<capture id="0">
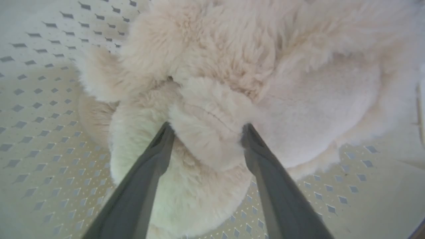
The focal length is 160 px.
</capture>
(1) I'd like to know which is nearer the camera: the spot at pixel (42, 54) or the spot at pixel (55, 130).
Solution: the spot at pixel (42, 54)
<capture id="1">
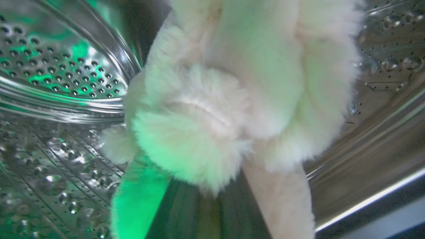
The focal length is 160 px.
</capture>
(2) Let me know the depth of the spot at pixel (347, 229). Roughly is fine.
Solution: 341 millimetres
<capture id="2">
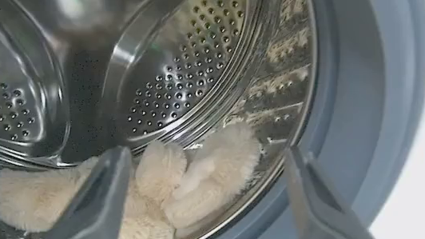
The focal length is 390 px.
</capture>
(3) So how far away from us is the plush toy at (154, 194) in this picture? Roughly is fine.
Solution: 372 millimetres
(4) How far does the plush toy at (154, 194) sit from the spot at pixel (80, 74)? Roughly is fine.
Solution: 251 millimetres
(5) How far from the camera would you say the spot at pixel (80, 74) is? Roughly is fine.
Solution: 541 millimetres
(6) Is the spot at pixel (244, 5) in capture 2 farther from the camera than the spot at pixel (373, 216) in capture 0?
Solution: yes
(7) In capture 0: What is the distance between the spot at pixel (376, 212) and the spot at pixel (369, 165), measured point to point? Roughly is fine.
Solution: 39 millimetres
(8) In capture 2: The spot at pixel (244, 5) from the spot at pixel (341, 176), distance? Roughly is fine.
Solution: 383 millimetres
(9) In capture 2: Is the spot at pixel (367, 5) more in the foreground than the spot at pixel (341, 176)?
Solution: yes
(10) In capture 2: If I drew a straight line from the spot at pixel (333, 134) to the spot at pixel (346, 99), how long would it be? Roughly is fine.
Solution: 29 millimetres
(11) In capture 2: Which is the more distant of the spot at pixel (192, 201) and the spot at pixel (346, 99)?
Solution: the spot at pixel (192, 201)
